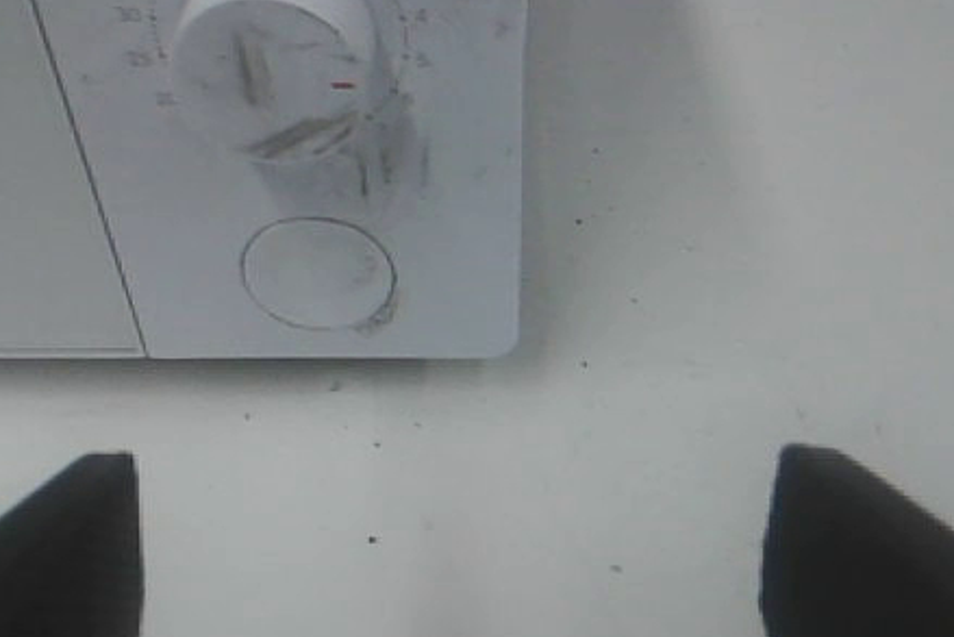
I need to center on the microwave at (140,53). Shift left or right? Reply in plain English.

To bring the tool in line with the microwave, nudge it left.

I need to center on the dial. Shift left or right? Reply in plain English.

To bring the tool in line with the dial, nudge it left.

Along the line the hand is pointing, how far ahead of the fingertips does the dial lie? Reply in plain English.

In the gripper's forward direction, the gap from the tips to the dial measures 94 mm.

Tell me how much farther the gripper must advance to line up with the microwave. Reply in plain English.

Along where the gripper points, the separation between its tips and the microwave is 116 mm.

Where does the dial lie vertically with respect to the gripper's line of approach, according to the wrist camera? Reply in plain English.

Viewed through the wrist-mounted camera, the dial is displaced vertically from the gripper's boresight by 35 mm up.

